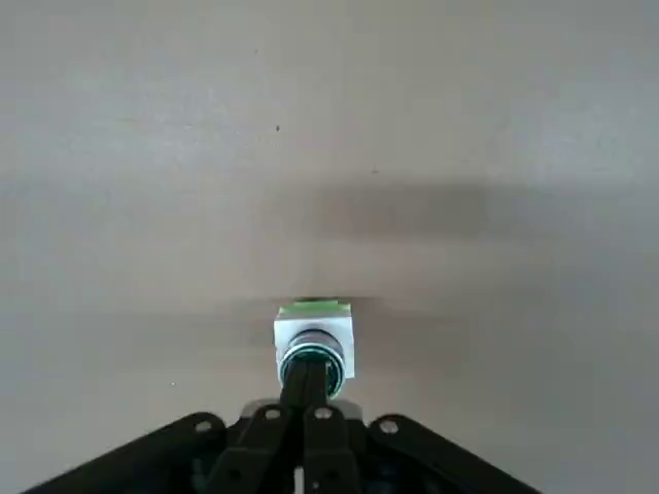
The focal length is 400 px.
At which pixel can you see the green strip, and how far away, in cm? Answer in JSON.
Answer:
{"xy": [317, 307], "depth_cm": 21.4}

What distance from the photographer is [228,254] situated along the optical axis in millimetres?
225

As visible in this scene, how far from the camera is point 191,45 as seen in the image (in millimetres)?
203

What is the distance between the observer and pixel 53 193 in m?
0.22

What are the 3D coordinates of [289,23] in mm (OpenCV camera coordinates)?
(-21, -117, 201)

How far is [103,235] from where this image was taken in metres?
0.22

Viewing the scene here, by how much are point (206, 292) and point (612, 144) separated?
23.9cm

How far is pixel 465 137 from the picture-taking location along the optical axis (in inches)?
8.39

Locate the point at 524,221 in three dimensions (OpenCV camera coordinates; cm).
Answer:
(10.8, -1.7, 22.3)

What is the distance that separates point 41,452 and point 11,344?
0.07m

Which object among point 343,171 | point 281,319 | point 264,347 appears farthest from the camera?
point 264,347

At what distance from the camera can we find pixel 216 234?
0.731ft

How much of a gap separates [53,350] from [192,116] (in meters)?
0.16

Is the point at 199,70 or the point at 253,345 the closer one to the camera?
the point at 199,70

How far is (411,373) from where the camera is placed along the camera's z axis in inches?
9.48

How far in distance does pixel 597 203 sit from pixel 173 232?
0.778 ft

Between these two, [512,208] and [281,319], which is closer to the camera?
[281,319]

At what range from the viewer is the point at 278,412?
0.361 feet
